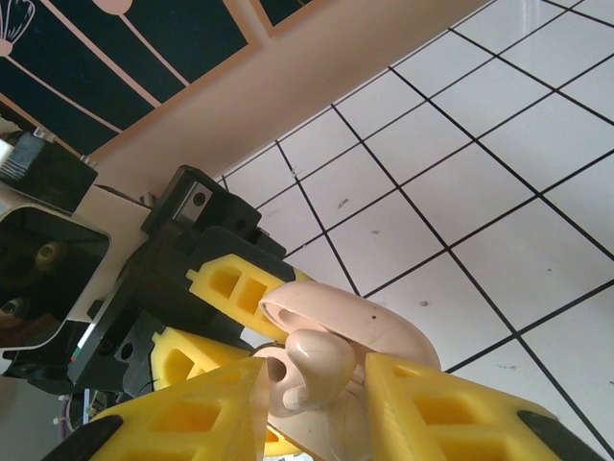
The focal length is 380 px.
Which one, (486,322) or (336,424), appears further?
(486,322)

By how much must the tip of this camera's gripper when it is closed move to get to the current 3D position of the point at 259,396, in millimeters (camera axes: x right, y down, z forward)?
(-12, 0, -13)

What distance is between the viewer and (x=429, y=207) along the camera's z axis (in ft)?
1.336

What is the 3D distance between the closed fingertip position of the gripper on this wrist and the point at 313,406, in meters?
0.008

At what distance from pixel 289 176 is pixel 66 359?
333mm

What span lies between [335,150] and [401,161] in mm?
100

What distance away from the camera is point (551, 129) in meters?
0.393

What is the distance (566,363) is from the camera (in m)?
0.286

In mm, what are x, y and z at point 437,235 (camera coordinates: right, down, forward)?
(134, 1, 386)

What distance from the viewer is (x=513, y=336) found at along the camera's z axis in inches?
12.22

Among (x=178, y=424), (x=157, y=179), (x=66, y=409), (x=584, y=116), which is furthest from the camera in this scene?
(x=157, y=179)

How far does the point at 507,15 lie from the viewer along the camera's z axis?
0.510 m

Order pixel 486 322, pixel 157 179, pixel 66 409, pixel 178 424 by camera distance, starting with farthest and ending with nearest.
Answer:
pixel 157 179
pixel 66 409
pixel 486 322
pixel 178 424

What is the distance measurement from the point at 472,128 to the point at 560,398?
29.2 centimetres

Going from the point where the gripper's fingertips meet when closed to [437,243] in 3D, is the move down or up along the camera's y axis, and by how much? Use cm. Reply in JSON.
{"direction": "up", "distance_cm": 2.5}

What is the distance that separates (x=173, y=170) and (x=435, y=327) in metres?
0.498

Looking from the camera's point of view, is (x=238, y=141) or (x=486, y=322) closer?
(x=486, y=322)

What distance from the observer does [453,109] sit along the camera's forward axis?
0.465 metres

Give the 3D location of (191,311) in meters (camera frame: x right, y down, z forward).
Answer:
(-0.047, 0.031, 0.153)

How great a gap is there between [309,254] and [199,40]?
0.341 metres

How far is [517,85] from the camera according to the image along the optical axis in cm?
44.1

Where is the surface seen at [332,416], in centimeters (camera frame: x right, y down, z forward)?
(0.6, 4.5, 9.4)

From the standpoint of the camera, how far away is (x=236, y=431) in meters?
0.061

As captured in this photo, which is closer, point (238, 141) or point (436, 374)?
point (436, 374)

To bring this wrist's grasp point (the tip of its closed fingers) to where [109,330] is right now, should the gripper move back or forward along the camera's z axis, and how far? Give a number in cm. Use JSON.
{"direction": "forward", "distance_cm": 5.2}

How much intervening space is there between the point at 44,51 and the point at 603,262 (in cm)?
65.0

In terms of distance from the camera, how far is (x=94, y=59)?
19.57 inches
